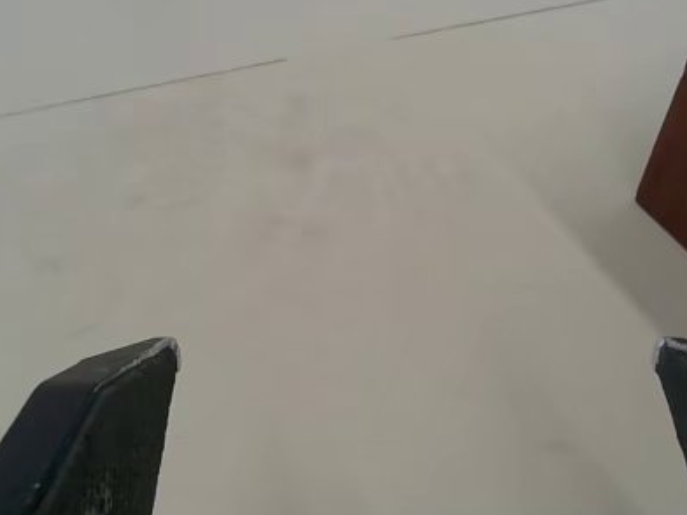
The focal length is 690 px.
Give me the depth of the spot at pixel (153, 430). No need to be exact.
About 9 centimeters
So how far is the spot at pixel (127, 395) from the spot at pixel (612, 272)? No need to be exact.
About 19 centimeters
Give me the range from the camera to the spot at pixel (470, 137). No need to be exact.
About 28 centimeters
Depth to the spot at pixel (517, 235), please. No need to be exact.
About 24 centimeters
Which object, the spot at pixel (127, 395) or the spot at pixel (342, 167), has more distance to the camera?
The spot at pixel (342, 167)
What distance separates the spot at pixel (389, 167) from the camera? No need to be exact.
About 27 centimeters
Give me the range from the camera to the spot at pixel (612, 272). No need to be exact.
About 23 centimeters
